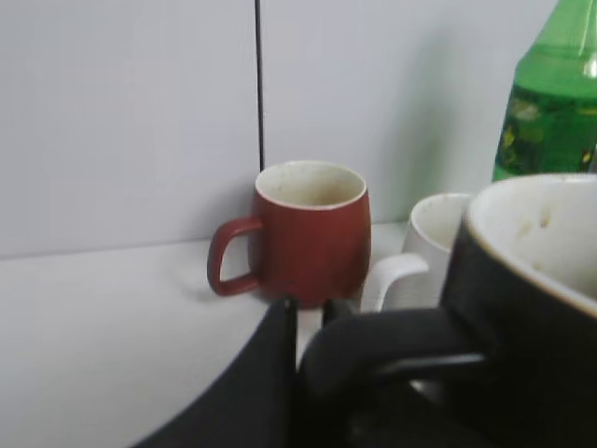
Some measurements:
what's the real distance point (585, 109) to point (155, 45)
approximately 10.9 inches
Camera distance of point (330, 217)?
approximately 11.2 inches
Say which is nearer to the lens: point (585, 109) or point (464, 118).
point (585, 109)
Which one's further back, point (37, 105) or point (214, 180)?
point (214, 180)
In this picture, how far from the camera is point (155, 45)?
approximately 12.5 inches
Can you tell how far point (155, 259) is from the camera?
approximately 14.5 inches
Calculate the distance from point (214, 180) to point (37, 105).
approximately 5.2 inches
